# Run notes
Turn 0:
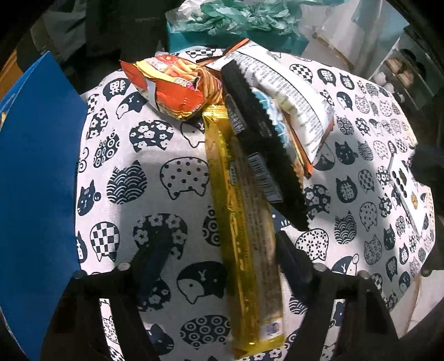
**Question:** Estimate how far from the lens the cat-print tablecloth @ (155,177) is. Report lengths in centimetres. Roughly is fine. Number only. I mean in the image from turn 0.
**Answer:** 13

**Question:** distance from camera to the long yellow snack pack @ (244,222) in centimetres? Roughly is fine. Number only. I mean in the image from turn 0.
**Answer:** 11

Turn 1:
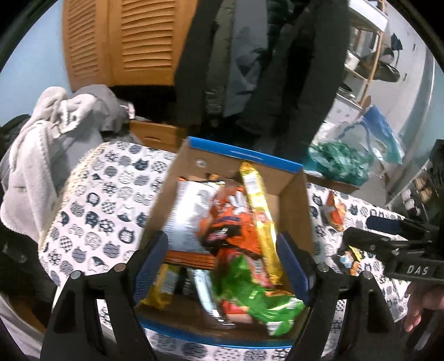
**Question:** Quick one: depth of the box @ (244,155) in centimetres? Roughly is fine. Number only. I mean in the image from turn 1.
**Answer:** 31

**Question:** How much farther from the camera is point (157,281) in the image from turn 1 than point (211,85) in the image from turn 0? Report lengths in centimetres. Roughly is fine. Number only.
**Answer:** 7

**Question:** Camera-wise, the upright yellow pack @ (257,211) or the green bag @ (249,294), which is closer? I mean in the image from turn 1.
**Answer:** green bag

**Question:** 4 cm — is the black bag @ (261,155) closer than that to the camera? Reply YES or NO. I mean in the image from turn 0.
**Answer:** NO

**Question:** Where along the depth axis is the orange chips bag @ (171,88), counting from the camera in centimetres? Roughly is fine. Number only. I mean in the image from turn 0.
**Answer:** 10

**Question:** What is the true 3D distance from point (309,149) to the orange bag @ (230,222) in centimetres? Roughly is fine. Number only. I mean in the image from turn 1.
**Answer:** 43

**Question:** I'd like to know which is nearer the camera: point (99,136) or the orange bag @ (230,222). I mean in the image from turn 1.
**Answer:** orange bag @ (230,222)

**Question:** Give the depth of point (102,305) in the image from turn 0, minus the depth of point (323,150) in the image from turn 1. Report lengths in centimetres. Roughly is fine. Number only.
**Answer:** -43

